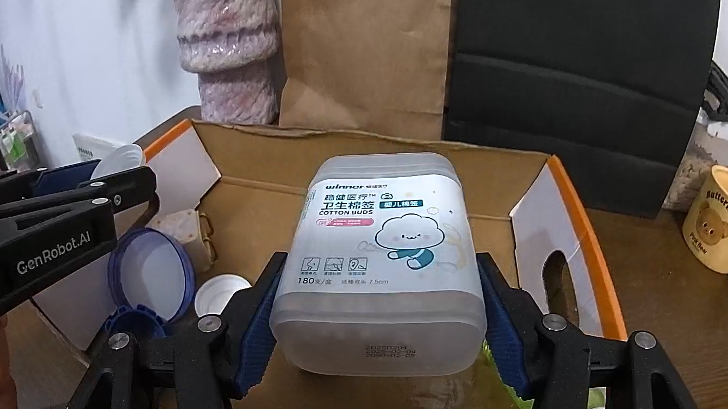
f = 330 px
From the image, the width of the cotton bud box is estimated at 5.7 cm.
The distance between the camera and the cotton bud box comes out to 9.2 cm.
